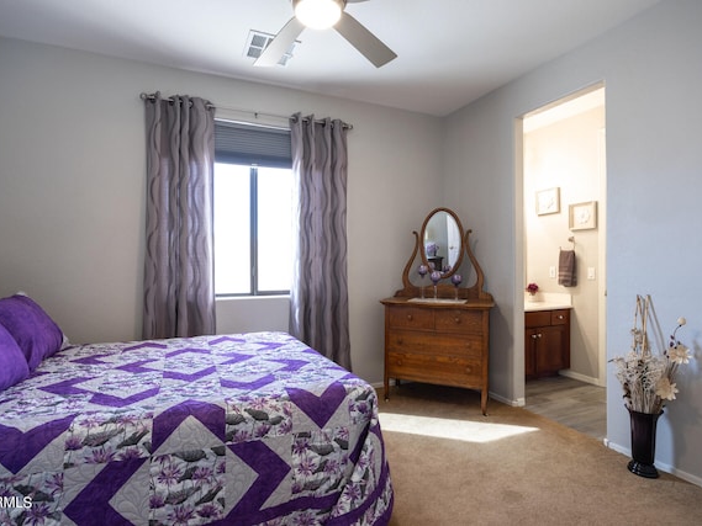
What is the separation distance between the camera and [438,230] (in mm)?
3773

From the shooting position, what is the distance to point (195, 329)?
9.55ft

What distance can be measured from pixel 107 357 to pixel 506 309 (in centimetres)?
293

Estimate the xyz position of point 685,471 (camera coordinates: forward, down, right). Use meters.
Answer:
(2.15, 1.13, 1.81)

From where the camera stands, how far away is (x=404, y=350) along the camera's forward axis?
3338 mm

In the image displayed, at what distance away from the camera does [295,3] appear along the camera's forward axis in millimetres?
1768

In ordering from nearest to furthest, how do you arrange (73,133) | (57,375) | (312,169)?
(57,375) → (73,133) → (312,169)

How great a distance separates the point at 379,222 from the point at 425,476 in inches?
87.0

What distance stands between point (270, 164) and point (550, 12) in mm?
2210

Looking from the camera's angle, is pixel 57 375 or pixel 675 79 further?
pixel 675 79

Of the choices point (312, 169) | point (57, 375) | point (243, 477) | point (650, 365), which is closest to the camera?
point (243, 477)

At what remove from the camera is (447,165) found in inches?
158

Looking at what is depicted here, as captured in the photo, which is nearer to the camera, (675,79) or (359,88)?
(675,79)

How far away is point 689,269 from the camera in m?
2.15

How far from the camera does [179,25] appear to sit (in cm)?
242

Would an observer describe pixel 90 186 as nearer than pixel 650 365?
No

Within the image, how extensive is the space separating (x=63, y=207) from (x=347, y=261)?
2.18 metres

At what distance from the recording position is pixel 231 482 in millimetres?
1364

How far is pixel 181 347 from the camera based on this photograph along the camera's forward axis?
91.1 inches

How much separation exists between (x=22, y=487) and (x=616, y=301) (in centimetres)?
303

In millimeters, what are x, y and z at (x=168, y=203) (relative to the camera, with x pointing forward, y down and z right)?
(2830, -438, -1353)

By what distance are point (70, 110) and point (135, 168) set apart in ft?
1.76

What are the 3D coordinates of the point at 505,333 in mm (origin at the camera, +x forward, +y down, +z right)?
(3357, 602, 1317)
